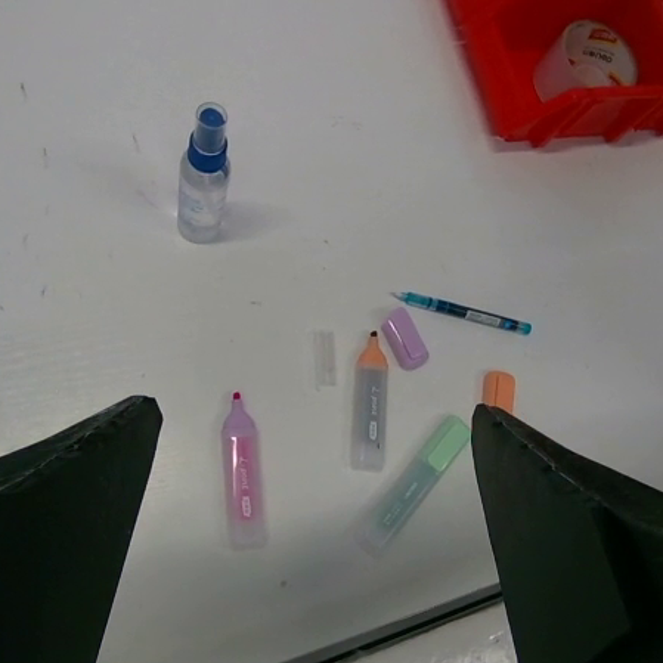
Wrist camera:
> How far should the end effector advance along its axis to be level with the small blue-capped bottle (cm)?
21.6 centimetres
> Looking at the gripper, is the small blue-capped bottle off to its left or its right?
Left
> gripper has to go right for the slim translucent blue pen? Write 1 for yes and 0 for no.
1
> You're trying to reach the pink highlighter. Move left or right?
Left
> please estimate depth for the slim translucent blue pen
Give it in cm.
46.0 centimetres
